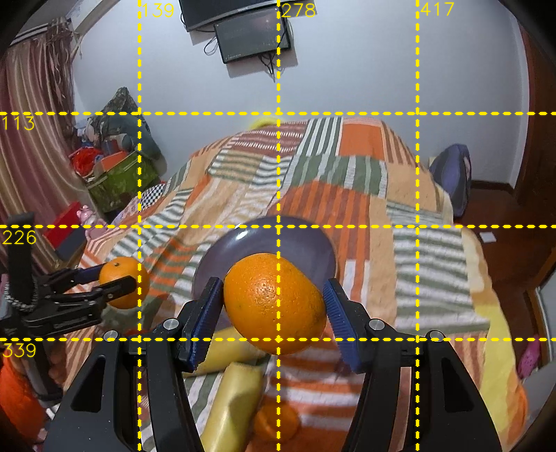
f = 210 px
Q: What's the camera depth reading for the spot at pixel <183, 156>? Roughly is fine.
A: 58 inches
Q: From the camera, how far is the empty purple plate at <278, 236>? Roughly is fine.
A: 12 inches
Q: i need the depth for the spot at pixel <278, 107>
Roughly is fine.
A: 45 inches
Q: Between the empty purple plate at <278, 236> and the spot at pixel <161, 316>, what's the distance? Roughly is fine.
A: 8 inches
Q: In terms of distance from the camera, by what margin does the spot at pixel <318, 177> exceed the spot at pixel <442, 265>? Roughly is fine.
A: 8 inches
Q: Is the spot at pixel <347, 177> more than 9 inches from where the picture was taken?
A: yep
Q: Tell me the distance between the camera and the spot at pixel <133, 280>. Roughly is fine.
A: 7 inches
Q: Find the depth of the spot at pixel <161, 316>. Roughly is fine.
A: 10 inches
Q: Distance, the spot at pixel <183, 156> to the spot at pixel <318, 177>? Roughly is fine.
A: 55 inches
